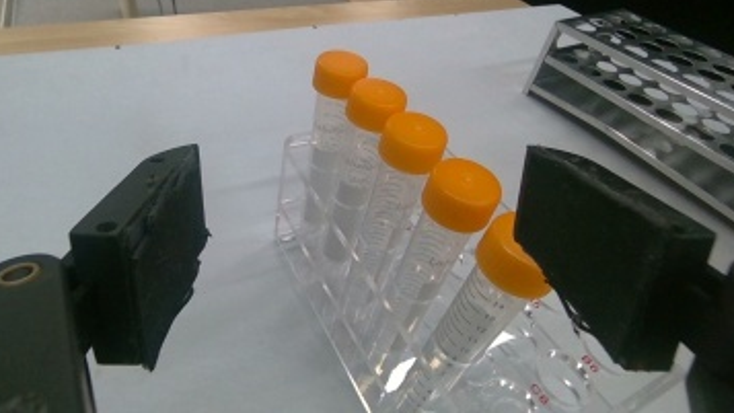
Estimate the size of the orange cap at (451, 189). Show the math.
Real size ≈ 1.9 cm
Opposite edges: (428, 178), (492, 211)
Apparent size = √((492 − 428)² + (211 − 178)²) = 72 px
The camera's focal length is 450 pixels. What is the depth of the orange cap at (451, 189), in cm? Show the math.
Depth = focal length × real size / apparent size = 450 × 1.9 / 72 = 11.9 cm
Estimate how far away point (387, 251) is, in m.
0.170
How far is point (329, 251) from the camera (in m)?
0.203
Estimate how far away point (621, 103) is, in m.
0.349
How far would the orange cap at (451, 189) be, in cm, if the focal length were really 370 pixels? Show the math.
Depth = focal length × real size / apparent size = 370 × 1.9 / 72 = 9.8 cm
